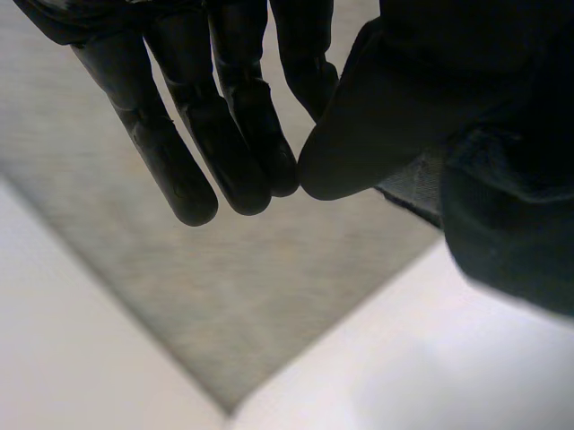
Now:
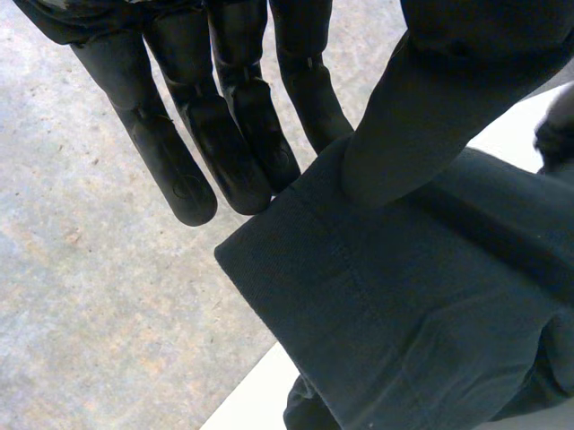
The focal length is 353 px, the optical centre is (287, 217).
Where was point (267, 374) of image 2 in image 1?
[420, 283]
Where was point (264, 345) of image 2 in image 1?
[415, 250]
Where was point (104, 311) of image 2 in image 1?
hidden
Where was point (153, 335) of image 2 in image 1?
[287, 220]
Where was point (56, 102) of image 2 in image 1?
out of view
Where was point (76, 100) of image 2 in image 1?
out of view
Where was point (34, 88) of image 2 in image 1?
out of view
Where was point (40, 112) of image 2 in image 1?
out of view
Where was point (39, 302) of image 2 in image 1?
hidden
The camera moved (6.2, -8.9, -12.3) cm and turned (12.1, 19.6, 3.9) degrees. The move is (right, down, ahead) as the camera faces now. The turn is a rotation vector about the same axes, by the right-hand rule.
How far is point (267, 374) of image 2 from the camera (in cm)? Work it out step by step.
In image 1: (420, 283)
Lens distortion: small
Without the rotation = (420, 283) rotated by (-12.1, -19.6, -3.9) degrees = (304, 352)
Shift in x = 304 - 267 = 37 px
Pixels from centre = 304 - 287 = 17 px
Depth = (focal length × move right - pixels from centre × move ahead) / shift = (353 × 6.2 - 17 × (-12.3)) / 37 = (2188.6 - (-209.1)) / 37 = 2397.7 / 37 = 64.8 cm
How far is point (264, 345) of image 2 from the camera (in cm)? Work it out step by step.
In image 1: (415, 250)
Lens distortion: small
Without the rotation = (415, 250) rotated by (-12.1, -19.6, -3.9) degrees = (296, 319)
Shift in x = 296 - 264 = 32 px
Pixels from centre = 296 - 287 = 9 px
Depth = (focal length × move right - pixels from centre × move ahead) / shift = (353 × 6.2 - 9 × (-12.3)) / 32 = (2188.6 - (-110.7)) / 32 = 2299.3 / 32 = 71.9 cm
